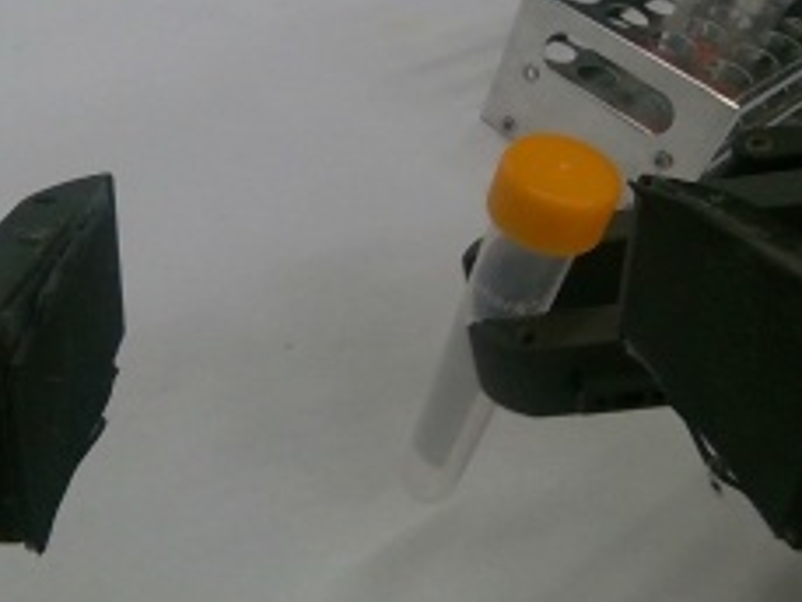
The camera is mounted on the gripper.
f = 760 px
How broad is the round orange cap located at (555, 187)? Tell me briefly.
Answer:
Best guess: 2.0 cm.
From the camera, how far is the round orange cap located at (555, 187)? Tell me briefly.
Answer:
The camera is 13.1 cm from the round orange cap located at (555, 187).
